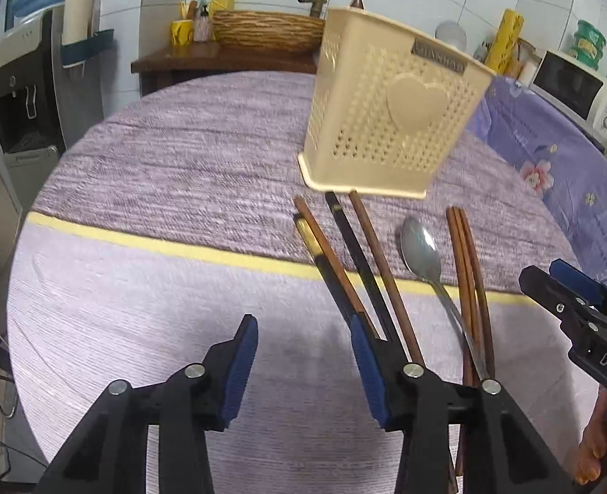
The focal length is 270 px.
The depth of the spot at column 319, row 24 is 589 mm.
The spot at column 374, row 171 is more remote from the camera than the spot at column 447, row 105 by 52 mm.
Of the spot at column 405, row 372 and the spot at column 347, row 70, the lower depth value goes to the spot at column 405, row 372.
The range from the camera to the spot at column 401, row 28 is 124 mm.
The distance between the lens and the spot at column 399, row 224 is 226 mm.
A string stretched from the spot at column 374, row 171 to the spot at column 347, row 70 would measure 98 mm.
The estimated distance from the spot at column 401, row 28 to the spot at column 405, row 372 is 190 mm.
